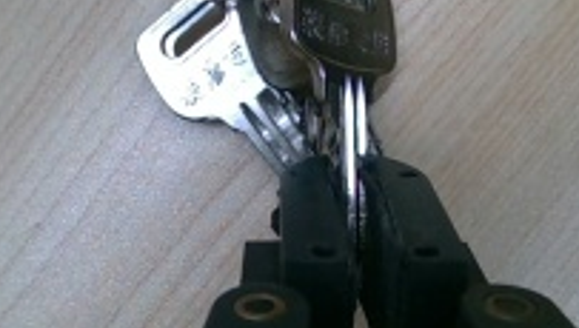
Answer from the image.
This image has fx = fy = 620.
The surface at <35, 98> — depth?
It's about 12 centimetres away.
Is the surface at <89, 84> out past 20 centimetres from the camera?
nope
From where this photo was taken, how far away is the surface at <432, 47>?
About 12 centimetres.
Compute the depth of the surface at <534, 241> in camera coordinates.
The surface at <534, 241> sits about 12 centimetres away.
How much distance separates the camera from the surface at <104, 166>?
Somewhere near 12 centimetres.
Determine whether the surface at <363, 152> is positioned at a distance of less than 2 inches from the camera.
nope
